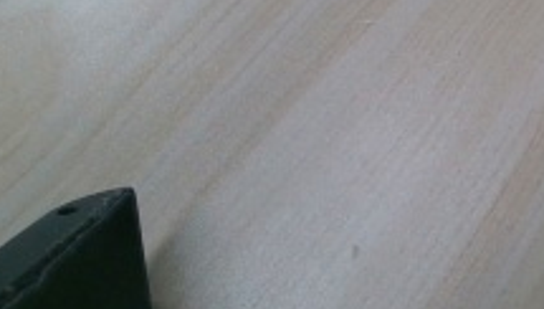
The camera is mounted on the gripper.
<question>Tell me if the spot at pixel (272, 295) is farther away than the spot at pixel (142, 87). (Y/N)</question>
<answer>N</answer>
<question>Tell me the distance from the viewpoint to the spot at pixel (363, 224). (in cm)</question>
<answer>10.3 cm</answer>
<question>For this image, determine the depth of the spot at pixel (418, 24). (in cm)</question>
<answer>12.4 cm</answer>
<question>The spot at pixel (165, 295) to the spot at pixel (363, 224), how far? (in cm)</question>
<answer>3.8 cm</answer>
